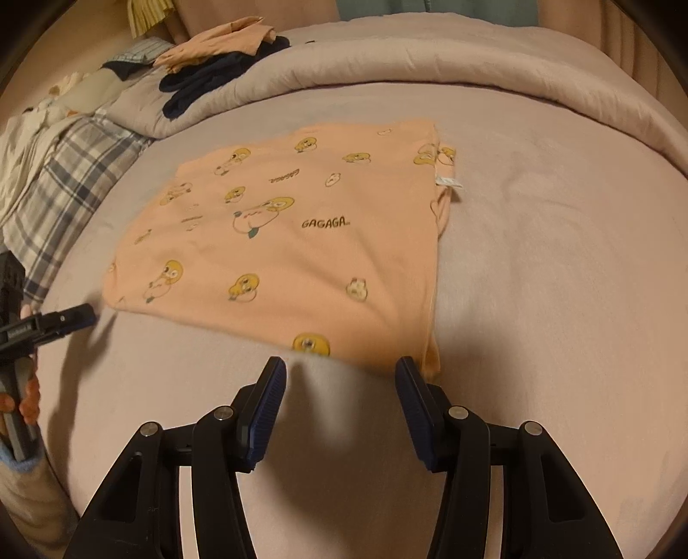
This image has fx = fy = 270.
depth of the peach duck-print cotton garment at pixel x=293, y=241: 16.7 centimeters
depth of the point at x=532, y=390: 10.4 centimeters
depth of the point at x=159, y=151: 47.0 centimeters
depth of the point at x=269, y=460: 11.7 centimeters
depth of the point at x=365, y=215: 16.2 centimeters
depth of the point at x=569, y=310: 11.7 centimeters
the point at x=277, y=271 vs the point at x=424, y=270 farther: The point at x=277, y=271
